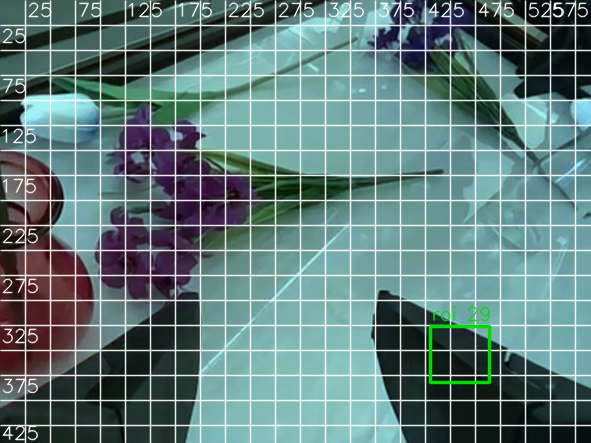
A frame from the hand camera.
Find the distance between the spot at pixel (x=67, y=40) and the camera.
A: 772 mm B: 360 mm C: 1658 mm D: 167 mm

C

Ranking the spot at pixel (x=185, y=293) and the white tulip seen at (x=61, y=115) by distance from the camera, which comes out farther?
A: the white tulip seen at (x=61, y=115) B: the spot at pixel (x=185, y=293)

A

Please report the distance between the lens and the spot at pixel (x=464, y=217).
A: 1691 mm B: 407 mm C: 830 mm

B

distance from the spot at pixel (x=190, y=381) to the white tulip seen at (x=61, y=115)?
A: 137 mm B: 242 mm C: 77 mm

B

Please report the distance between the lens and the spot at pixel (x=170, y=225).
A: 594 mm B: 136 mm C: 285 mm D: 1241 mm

C

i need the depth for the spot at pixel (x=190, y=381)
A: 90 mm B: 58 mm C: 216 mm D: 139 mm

A

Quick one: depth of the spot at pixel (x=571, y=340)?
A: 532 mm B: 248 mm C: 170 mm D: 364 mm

D

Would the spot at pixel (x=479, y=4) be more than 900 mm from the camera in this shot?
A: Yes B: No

B

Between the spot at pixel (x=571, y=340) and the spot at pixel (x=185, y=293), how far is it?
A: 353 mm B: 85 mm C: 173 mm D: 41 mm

A

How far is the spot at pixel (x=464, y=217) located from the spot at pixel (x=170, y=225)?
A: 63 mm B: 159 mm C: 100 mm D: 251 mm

D

